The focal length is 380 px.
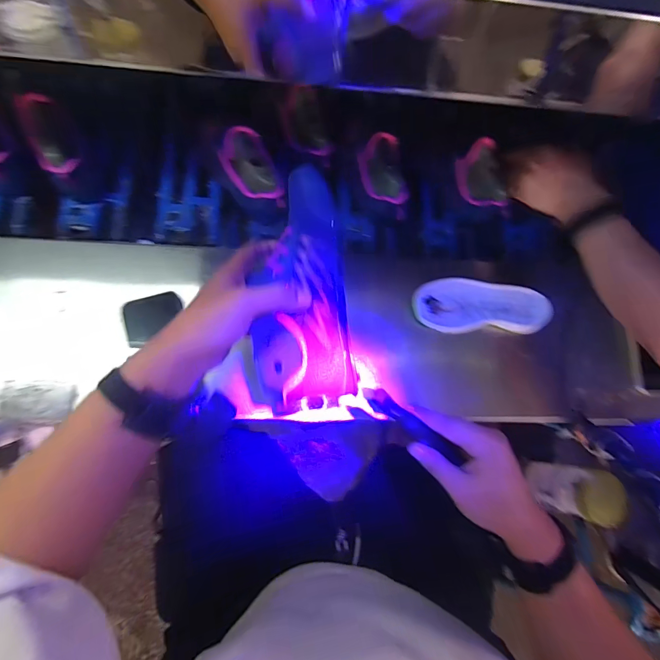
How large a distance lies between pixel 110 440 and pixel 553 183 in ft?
1.944

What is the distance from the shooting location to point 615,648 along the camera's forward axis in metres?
0.341

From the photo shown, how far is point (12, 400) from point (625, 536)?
39.33 inches

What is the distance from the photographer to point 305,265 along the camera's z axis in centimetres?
34.3

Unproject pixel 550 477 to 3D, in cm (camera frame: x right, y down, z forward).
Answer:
(36.1, 24.2, 62.0)

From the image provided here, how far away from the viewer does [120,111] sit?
23.68 inches

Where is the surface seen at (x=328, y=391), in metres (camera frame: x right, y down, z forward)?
(-0.001, 0.054, 0.334)

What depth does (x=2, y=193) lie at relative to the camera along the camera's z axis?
58.0cm

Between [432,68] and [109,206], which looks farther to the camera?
[432,68]

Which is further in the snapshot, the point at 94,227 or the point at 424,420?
the point at 94,227

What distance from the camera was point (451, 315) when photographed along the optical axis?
555 millimetres

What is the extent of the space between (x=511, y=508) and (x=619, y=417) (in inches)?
13.77

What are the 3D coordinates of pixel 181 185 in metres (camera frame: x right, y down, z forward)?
(-0.239, -0.234, 0.610)

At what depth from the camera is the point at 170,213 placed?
598mm

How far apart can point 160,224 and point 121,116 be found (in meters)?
0.187

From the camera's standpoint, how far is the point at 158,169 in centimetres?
61.5

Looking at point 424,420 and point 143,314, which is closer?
point 424,420

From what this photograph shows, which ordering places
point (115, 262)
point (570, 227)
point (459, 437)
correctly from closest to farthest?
point (459, 437)
point (570, 227)
point (115, 262)

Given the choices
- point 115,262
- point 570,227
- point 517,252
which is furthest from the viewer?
point 517,252

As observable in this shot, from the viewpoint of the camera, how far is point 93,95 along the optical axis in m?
0.583

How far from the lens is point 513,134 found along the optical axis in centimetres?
57.0

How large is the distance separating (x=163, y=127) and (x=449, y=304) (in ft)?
1.773

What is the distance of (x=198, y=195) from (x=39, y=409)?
1.234ft
